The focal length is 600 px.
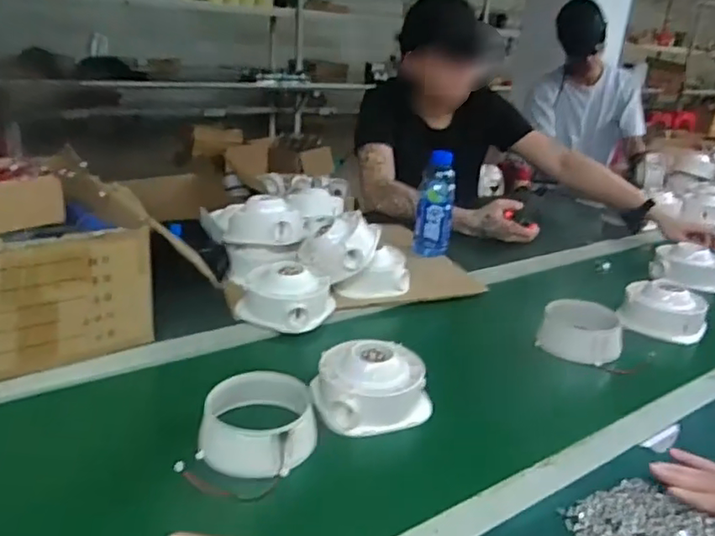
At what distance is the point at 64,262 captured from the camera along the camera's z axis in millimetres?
716

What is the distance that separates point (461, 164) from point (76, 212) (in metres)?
1.023

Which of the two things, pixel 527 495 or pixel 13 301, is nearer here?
pixel 527 495

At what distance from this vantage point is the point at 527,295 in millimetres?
1071

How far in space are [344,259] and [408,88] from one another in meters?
0.756

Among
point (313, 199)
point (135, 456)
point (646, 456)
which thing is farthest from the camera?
point (313, 199)

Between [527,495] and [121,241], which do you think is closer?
[527,495]

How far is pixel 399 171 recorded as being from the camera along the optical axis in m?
1.638

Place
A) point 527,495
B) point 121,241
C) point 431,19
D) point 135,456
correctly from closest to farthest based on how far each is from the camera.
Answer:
point 527,495
point 121,241
point 135,456
point 431,19

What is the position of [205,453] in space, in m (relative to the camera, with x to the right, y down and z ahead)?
(-0.158, 0.194, 0.632)

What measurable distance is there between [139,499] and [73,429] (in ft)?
0.465

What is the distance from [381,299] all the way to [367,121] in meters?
0.767

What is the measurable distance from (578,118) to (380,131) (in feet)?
2.799

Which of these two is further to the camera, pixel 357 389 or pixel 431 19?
pixel 431 19

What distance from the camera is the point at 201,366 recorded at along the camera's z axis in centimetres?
87.2

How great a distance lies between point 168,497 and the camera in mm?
865

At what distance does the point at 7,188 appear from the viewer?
799 mm

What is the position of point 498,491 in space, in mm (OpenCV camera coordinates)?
(144, 228, 605)

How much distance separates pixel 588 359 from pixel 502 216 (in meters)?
0.485

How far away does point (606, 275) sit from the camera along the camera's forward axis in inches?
46.63

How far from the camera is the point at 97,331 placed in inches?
30.58

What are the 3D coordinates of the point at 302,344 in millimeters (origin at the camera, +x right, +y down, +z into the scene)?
(-84, 116, 919)

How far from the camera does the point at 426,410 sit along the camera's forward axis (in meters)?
0.736
